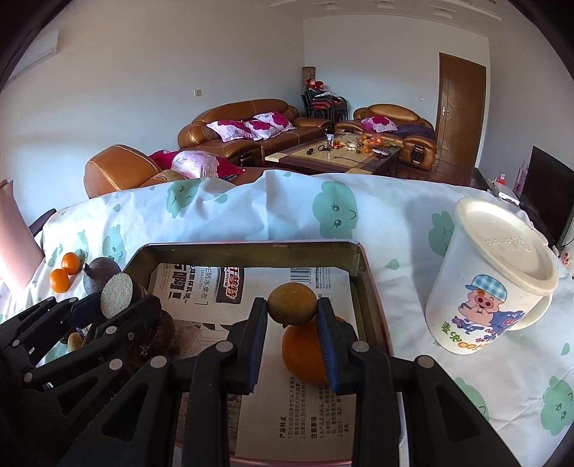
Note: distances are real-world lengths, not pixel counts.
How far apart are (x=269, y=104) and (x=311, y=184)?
3.30 m

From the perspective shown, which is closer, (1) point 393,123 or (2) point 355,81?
(1) point 393,123

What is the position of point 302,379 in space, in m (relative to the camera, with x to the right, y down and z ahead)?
(0.008, 0.083, 0.120)

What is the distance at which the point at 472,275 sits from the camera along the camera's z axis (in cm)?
9.5

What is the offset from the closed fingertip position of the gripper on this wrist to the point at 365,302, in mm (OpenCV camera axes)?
(55, 4, 25)

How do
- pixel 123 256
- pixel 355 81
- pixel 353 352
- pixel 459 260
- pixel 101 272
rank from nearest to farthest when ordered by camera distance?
1. pixel 353 352
2. pixel 459 260
3. pixel 101 272
4. pixel 123 256
5. pixel 355 81

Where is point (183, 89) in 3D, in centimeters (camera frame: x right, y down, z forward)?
(-125.4, -185.9, 187.3)

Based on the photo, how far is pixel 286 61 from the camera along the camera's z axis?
290.6 cm

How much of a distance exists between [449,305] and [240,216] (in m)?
0.19

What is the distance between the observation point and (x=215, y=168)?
4.096 ft

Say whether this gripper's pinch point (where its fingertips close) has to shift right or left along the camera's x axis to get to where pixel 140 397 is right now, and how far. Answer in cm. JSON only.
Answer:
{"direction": "left", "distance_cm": 5.0}

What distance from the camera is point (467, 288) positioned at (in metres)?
0.10

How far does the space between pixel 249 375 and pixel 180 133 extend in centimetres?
276.1

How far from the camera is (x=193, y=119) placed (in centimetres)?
218.9

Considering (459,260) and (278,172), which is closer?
(459,260)

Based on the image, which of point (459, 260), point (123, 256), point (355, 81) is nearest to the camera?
point (459, 260)

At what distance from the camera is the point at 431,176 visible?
2.51 metres

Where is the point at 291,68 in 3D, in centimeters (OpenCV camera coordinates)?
(3.3, -328.1, 306.6)

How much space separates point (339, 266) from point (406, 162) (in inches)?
122.46

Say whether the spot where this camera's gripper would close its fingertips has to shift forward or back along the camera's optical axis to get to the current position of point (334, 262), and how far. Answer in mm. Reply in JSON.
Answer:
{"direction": "forward", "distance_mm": 54}

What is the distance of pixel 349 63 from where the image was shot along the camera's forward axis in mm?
2883

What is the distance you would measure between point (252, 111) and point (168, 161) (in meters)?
1.88

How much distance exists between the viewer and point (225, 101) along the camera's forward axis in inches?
95.66

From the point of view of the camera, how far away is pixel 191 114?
213.3cm

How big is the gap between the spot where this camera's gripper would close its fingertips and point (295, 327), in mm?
14

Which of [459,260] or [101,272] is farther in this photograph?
[101,272]

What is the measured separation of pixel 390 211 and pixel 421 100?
162.35 inches
